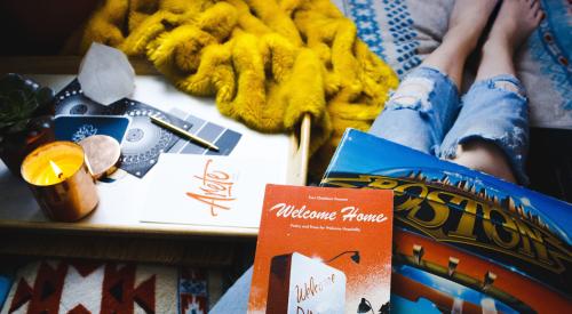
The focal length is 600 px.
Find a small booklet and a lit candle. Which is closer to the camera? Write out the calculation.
Small booklet: pixel (208, 190), depth ≈ 74.0 cm
Lit candle: pixel (61, 180), depth ≈ 66.4 cm
Compare the depths: 66.4 < 74.0
Closer to the camera: lit candle
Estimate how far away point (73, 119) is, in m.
0.815
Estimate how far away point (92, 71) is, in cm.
82.6
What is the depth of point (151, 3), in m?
0.935
